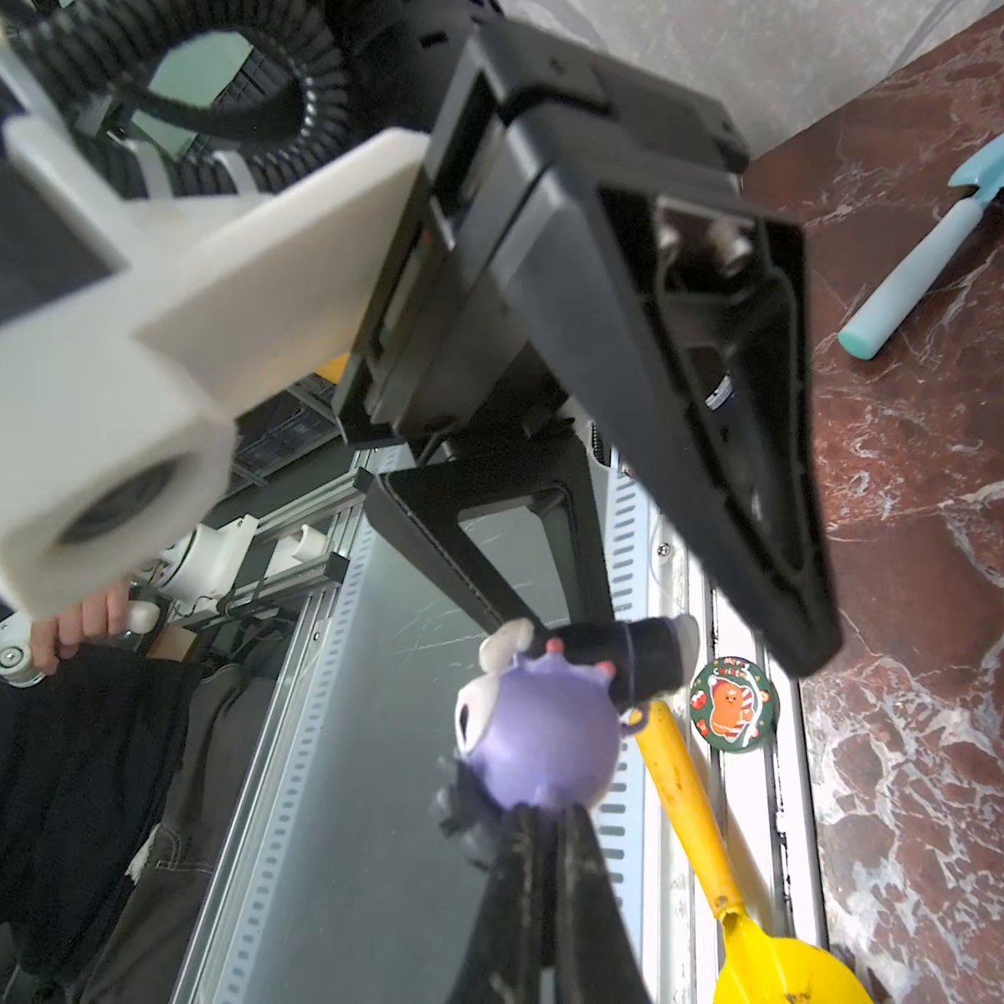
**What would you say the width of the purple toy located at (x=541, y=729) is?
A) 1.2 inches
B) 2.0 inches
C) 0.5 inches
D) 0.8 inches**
A) 1.2 inches

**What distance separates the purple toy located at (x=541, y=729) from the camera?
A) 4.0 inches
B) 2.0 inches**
A) 4.0 inches

